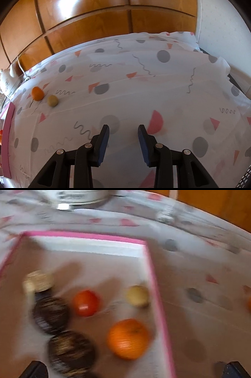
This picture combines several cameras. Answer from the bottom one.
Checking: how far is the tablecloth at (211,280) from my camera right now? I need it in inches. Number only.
13.4

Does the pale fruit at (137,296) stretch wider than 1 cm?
Yes.

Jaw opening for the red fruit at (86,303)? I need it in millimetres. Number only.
29

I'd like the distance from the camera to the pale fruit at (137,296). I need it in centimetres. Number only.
24.9

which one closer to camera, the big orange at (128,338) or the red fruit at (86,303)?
big orange

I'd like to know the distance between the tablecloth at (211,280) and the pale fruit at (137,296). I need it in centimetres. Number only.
15.5

